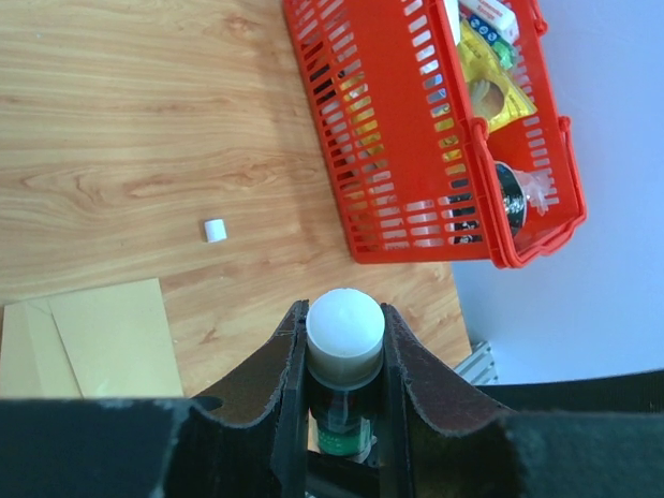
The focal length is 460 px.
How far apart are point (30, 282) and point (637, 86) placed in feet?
2.577

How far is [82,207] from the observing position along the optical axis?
0.411 m

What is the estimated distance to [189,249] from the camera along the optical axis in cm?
47.7

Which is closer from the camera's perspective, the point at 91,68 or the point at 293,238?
the point at 91,68

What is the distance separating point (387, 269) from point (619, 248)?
37.4 cm

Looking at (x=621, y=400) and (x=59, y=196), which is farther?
(x=59, y=196)

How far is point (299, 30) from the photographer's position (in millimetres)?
618

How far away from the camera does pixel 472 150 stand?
0.470m

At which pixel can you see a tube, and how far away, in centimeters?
(344, 349), 9.8 centimeters

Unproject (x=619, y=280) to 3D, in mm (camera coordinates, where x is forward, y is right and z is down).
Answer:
(727, 465, 51)

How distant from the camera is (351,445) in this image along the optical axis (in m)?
0.133

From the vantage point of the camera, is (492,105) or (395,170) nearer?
(395,170)

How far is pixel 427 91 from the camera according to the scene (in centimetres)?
49.5

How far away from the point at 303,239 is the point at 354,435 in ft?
1.546

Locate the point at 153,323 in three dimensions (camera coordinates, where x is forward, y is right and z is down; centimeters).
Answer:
(43.8, -16.6, 7.0)

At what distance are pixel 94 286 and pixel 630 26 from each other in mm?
763

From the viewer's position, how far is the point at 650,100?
649mm

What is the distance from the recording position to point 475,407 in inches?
2.81
